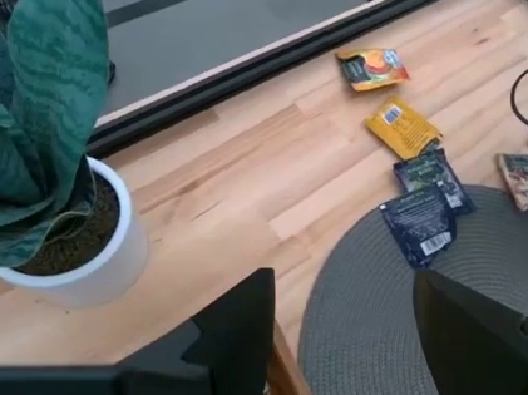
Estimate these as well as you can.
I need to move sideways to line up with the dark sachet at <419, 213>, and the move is nine centimetres to the right.
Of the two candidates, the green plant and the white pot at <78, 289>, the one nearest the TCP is the green plant.
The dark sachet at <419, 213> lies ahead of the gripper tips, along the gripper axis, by twenty-seven centimetres.
